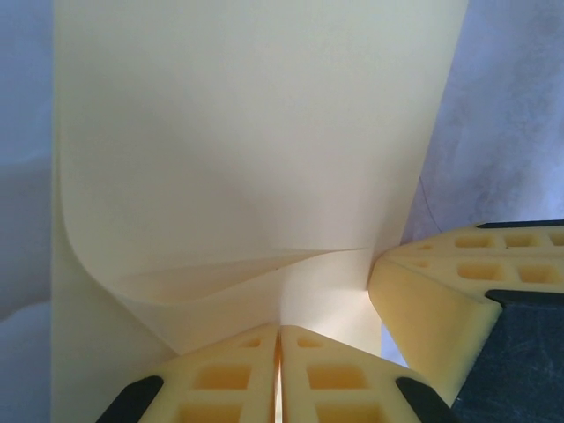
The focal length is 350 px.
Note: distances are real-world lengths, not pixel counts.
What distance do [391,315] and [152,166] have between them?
75 millimetres

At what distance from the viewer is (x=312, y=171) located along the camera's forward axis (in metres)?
0.084

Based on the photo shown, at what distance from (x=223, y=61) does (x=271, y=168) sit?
24mm

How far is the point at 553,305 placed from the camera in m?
0.060

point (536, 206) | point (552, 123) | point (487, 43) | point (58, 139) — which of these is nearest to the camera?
point (58, 139)

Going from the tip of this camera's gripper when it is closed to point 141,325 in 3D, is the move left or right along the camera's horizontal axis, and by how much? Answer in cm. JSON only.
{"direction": "left", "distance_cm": 2.8}

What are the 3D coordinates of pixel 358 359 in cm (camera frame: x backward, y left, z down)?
(-7.1, -1.7, 3.0)

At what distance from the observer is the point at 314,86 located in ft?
0.251

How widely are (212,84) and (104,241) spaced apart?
0.035 metres

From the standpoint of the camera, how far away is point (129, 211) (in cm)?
6.2

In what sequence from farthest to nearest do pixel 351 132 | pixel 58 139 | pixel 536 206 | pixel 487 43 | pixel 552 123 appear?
pixel 536 206, pixel 552 123, pixel 487 43, pixel 351 132, pixel 58 139

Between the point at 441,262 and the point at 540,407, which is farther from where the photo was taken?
the point at 441,262

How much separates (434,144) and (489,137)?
0.035 metres

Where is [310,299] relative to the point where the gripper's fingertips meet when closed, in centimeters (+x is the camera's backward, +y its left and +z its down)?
(-0.4, -0.9, -1.0)

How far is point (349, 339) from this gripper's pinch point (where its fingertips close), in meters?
0.033

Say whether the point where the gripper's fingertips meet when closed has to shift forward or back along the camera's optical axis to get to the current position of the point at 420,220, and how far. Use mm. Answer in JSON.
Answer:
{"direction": "forward", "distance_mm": 24}

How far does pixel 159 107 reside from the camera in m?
0.060

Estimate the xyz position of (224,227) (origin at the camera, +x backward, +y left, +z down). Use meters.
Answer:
(-0.075, 0.011, 0.003)

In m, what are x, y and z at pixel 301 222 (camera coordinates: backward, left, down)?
(-0.087, -0.006, 0.002)

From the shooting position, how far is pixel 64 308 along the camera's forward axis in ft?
0.201

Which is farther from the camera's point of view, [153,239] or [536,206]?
[536,206]

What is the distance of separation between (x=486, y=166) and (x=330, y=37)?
3.63 inches

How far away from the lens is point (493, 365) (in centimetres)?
6.7

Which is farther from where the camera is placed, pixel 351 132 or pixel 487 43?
pixel 487 43

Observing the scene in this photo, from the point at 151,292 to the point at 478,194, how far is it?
12.7 centimetres

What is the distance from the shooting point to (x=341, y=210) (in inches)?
3.69

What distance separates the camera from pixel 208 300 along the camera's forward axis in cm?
7.8
